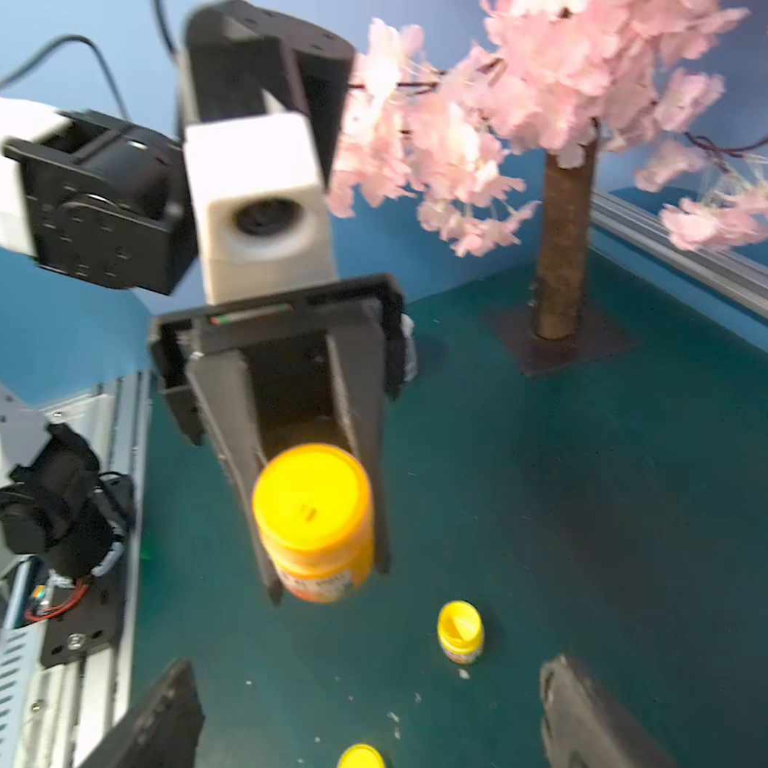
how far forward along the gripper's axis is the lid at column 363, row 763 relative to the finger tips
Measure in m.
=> 0.143
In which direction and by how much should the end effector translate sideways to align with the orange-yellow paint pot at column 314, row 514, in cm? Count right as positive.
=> -1.4
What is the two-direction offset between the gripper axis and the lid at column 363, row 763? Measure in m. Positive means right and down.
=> [-0.001, 0.272]
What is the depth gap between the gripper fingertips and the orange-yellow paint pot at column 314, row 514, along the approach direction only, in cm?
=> 4.3
